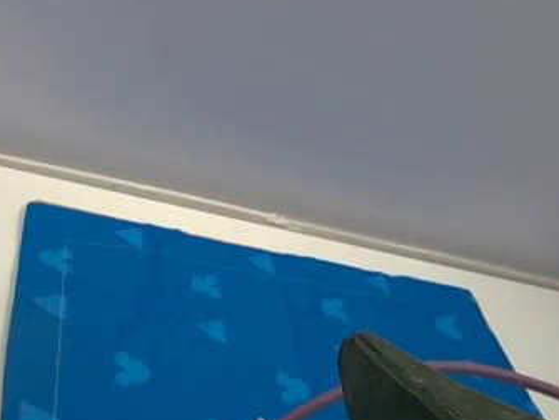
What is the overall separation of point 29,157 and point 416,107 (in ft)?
1.447

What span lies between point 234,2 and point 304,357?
354 mm

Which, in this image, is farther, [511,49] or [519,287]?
[519,287]

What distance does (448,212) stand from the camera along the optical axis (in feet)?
2.943

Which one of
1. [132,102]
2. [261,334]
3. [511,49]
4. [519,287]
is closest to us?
[261,334]

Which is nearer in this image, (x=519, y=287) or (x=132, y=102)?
(x=132, y=102)

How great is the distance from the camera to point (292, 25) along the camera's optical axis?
0.685m

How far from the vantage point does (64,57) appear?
65.0 centimetres

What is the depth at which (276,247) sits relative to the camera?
777mm

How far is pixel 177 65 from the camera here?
684 mm

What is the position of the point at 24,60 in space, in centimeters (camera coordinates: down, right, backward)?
(-15.1, -25.7, -64.2)

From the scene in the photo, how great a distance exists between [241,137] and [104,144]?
0.155m

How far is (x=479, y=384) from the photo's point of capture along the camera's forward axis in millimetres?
735

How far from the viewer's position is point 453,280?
0.895 meters

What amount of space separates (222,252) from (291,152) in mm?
152

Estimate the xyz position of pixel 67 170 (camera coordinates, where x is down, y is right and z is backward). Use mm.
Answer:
(-45, -238, -717)

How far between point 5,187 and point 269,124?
297 millimetres

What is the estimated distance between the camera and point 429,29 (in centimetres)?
72.3

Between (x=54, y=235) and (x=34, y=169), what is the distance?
0.115 meters

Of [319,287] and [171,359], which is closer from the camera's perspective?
[171,359]

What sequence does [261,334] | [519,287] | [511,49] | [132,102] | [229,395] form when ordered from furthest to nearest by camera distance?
[519,287], [511,49], [132,102], [261,334], [229,395]

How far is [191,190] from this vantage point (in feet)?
2.580

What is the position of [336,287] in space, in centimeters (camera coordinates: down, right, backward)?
(8.9, 6.3, -75.4)
